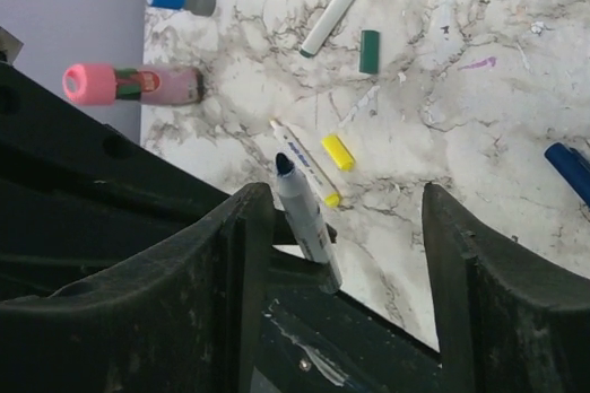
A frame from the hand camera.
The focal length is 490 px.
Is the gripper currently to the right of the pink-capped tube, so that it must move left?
Yes
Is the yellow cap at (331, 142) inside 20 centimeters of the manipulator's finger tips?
No
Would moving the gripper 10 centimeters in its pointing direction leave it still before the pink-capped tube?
Yes
